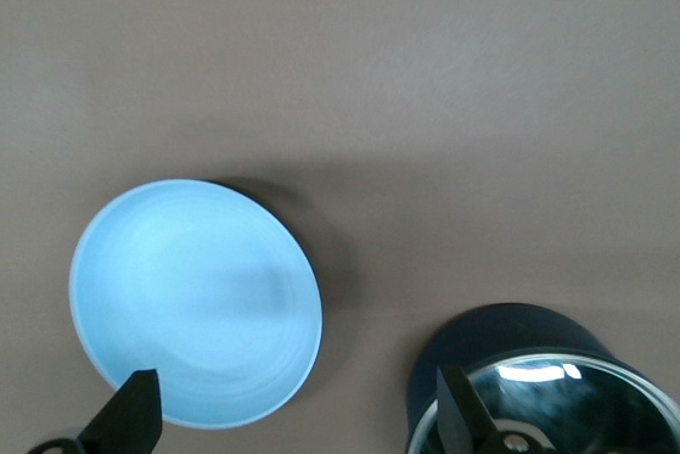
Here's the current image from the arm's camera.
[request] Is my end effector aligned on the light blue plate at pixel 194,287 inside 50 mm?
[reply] no
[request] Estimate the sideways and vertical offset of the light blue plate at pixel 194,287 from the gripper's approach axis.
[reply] left 95 mm and down 29 mm
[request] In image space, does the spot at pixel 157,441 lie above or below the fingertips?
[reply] below
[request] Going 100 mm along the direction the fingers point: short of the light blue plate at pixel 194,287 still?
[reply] yes
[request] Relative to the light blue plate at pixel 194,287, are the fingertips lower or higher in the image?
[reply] lower
